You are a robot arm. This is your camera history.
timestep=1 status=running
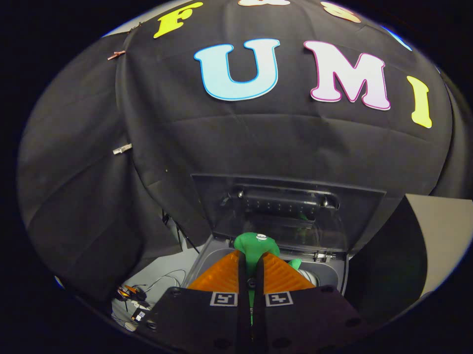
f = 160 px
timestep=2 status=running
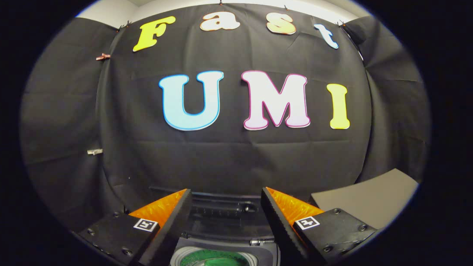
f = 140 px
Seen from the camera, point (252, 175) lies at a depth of 69.5 cm.
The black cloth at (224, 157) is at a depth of 68.2 cm.
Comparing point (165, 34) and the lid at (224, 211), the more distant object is point (165, 34).
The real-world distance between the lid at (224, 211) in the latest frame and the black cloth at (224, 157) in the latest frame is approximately 39.3 cm.
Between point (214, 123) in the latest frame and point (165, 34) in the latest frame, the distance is 73.8 cm.
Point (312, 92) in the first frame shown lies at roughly 46.8 cm from the camera.
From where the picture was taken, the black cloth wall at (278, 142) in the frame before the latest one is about 61.4 cm away.
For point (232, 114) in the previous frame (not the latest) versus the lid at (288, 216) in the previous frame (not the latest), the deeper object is point (232, 114) in the previous frame (not the latest).
